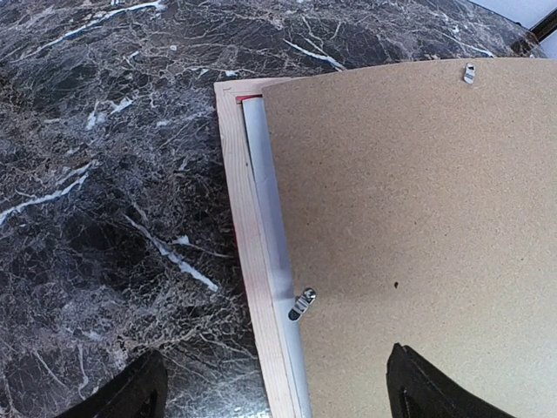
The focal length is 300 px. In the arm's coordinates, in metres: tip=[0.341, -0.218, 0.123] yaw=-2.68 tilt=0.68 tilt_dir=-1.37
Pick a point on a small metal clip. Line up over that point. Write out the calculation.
Small metal clip: at (302, 302)
Spot straight below the gripper: (245, 325)
Gap right in the image ≈ 0.035 m
Gap up in the image ≈ 0.016 m
Image right, in the arm's axes = (cos(yaw), sin(yaw)) = (cos(-2.68), sin(-2.68)) = (-0.895, -0.445)
Image up, in the arm's axes = (-sin(yaw), cos(yaw)) = (0.445, -0.895)
Move = gap right × image right + gap up × image up = 0.035 × (-0.895, -0.445) + 0.016 × (0.445, -0.895) = (-0.024, -0.030) m
Target = tip + move = (0.341, -0.218) + (-0.024, -0.030) = (0.317, -0.248) m
Distance to move = √((-0.024)² + (-0.030)²) = 0.038 m
Lined up before the move (within 0.02 m)? 0.038 ≥ 0.02, so no
